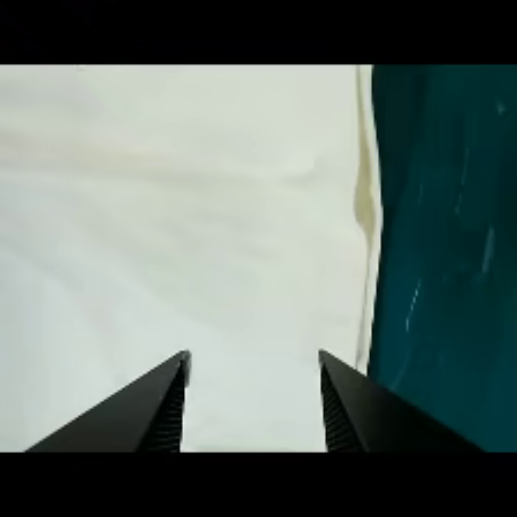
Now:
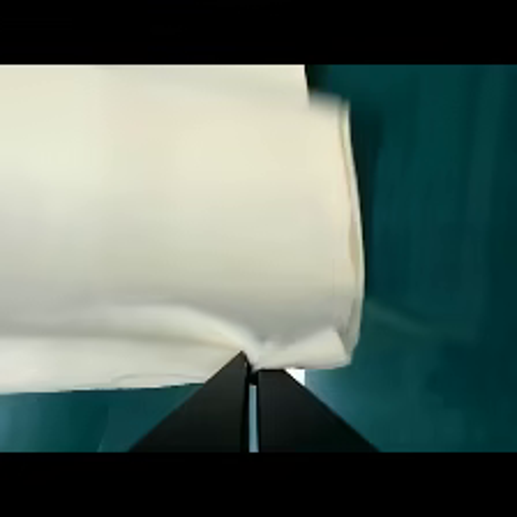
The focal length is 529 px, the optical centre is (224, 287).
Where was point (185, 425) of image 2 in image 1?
on the gripper
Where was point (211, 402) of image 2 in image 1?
on the gripper
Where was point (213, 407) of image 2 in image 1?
on the gripper
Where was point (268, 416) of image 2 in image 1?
on the gripper
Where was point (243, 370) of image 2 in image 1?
on the gripper
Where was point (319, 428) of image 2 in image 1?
on the gripper
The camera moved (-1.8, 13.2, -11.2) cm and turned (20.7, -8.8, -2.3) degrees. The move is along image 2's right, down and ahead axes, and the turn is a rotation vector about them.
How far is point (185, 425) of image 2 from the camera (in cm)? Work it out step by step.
Match in image 1: it moves with the camera, so can't triangulate
Depth ≈ 11.5 cm
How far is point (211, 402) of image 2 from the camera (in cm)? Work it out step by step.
Match in image 1: it moves with the camera, so can't triangulate
Depth ≈ 12.6 cm
